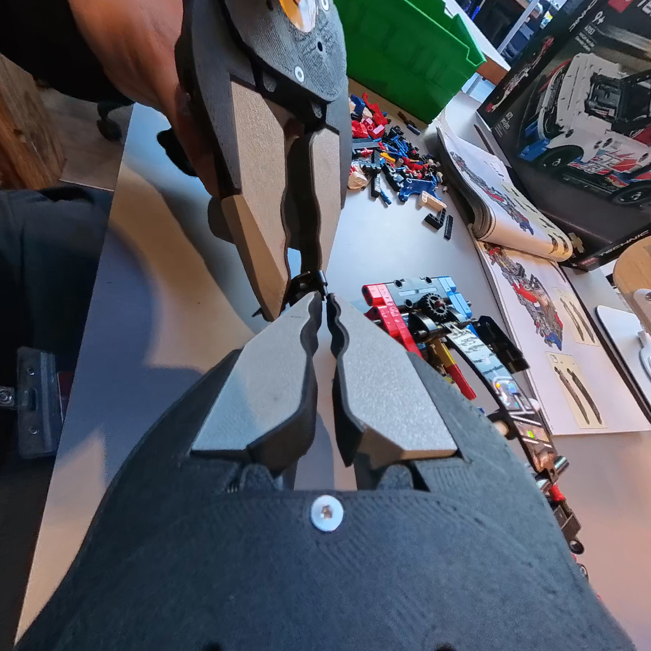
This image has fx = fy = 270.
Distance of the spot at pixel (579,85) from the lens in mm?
477mm or so.
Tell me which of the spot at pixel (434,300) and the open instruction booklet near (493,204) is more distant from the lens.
The open instruction booklet near (493,204) is more distant.
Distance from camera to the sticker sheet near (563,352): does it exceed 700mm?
nope
